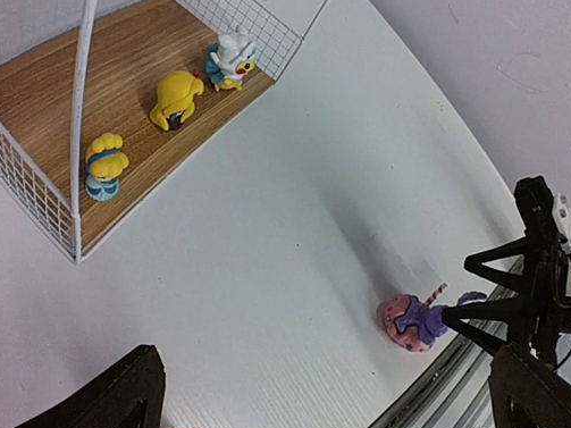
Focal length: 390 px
In the gripper's forward direction, the gap from the tips to the toy at (174,107) measures 23.1 cm.
To be in line with the toy at (174,107), the fingertips should slide 12.7 cm to the left.
